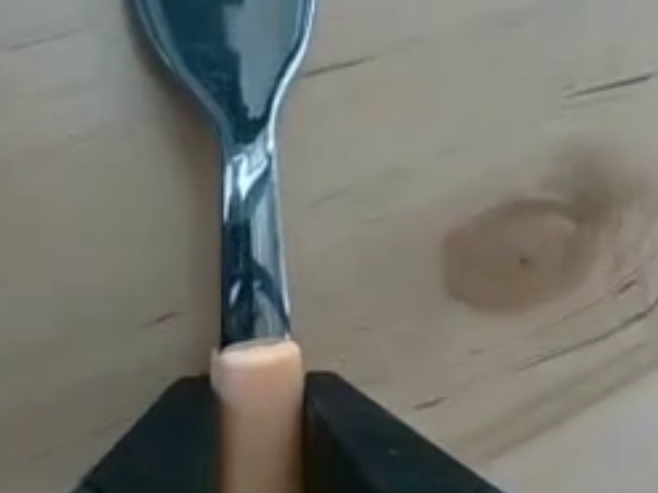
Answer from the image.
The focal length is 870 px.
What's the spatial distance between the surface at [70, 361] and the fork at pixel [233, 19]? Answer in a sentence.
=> From the surface at [70, 361] to the fork at pixel [233, 19] it is 3.6 centimetres.
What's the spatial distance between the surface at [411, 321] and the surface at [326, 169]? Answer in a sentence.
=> From the surface at [411, 321] to the surface at [326, 169] it is 2.1 centimetres.
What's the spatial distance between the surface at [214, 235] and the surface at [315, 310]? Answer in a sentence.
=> From the surface at [214, 235] to the surface at [315, 310] it is 1.5 centimetres.
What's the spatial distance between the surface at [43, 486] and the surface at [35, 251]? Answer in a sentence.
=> From the surface at [43, 486] to the surface at [35, 251] it is 2.4 centimetres.
